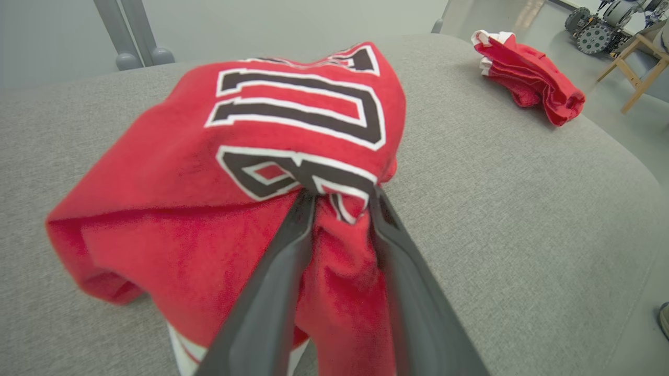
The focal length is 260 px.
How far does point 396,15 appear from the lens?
84.5 centimetres

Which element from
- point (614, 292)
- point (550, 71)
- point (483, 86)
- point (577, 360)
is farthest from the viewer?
point (483, 86)

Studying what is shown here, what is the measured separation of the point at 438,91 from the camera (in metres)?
0.34

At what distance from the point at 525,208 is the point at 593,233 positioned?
0.08 m

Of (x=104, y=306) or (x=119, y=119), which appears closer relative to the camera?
(x=104, y=306)

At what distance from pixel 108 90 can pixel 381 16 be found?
2.657 feet

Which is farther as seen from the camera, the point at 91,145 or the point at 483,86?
the point at 483,86

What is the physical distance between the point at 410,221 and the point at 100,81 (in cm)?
33.6

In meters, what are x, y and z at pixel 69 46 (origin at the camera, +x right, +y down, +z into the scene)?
(-0.500, -0.252, 0.449)

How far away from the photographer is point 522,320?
176 millimetres

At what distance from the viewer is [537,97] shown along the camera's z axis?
336 millimetres

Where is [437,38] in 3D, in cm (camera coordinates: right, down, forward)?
(20.5, -28.1, 49.8)

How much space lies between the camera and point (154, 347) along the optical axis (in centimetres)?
12.6

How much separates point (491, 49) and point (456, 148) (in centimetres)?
19.5

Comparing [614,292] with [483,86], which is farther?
[483,86]

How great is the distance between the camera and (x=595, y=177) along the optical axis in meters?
0.29

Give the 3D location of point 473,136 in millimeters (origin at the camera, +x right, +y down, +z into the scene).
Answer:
(157, -49, 286)

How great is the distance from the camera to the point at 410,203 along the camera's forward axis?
0.21 m

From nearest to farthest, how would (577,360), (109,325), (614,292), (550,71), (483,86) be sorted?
(109,325) < (577,360) < (614,292) < (550,71) < (483,86)

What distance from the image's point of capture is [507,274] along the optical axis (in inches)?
7.59

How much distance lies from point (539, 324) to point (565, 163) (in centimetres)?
21.4

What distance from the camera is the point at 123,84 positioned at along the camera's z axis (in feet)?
0.83

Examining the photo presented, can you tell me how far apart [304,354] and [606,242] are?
1.007ft
